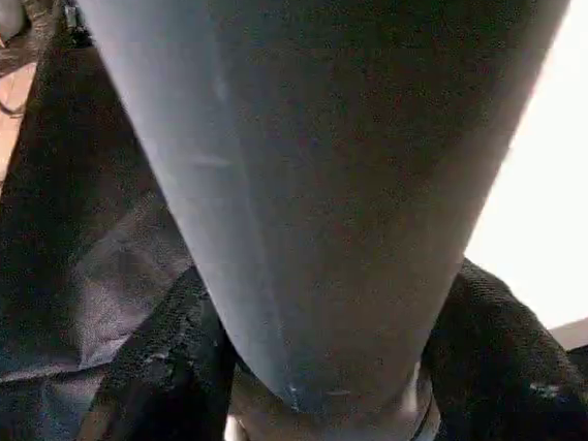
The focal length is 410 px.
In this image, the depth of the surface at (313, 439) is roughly nine centimetres.
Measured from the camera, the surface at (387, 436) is nine centimetres away.
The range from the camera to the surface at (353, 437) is nine centimetres.
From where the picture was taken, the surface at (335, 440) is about nine centimetres away.
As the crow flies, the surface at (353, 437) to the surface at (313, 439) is one centimetre.
